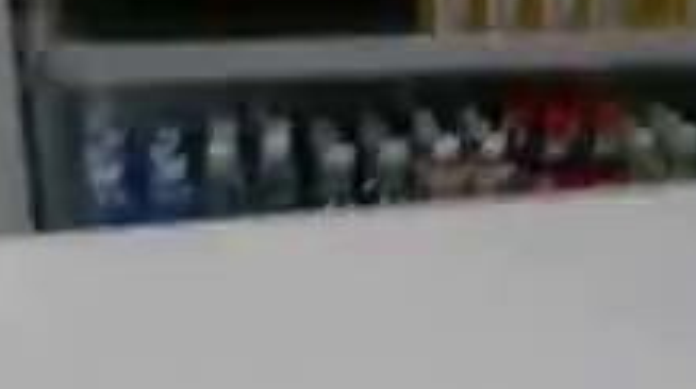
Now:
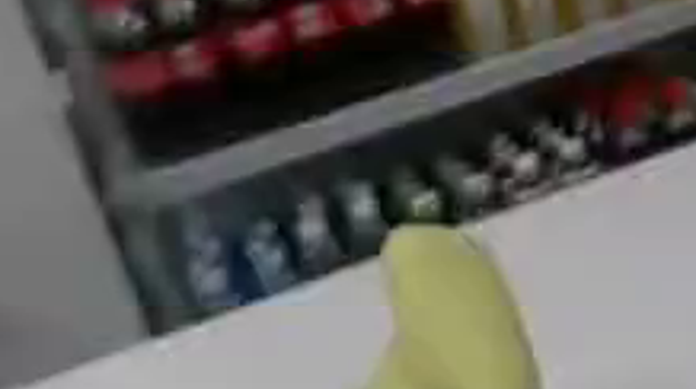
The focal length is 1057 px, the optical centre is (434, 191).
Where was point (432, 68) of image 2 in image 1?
[383, 27]
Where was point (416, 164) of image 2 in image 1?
[339, 115]
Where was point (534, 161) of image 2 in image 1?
[454, 146]
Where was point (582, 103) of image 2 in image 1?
[514, 103]
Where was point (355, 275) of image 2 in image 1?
[283, 226]
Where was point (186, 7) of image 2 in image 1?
out of view
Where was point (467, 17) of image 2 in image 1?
out of view
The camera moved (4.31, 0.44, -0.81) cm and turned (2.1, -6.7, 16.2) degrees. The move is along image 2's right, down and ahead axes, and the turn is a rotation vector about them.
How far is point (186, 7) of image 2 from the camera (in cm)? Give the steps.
Match in image 1: out of view, so can't triangulate
Depth ≈ 128.5 cm
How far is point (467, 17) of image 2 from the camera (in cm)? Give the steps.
Match in image 1: out of view, so can't triangulate
Depth ≈ 136.3 cm
